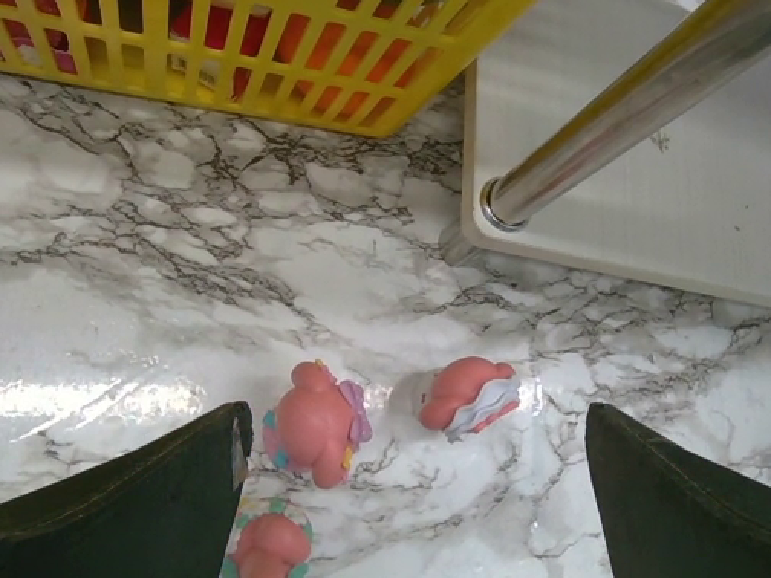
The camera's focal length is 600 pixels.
Q: Which way should I jog the tool to line it up with the bear at (315, 424), left or right?
A: left
Q: After a 200 millimetres push forward along its pointing axis, is the end effector still shy of the bear at (315, 424)? Yes or no?
A: no
